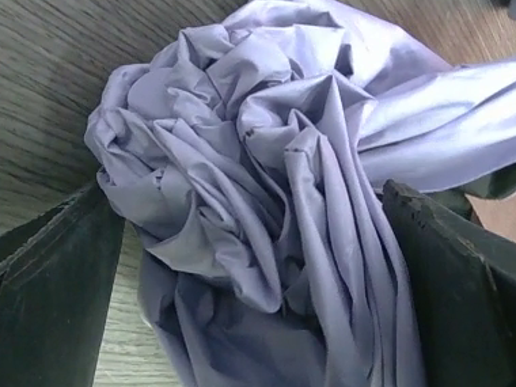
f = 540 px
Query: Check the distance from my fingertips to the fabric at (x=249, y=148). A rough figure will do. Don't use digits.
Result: one inch
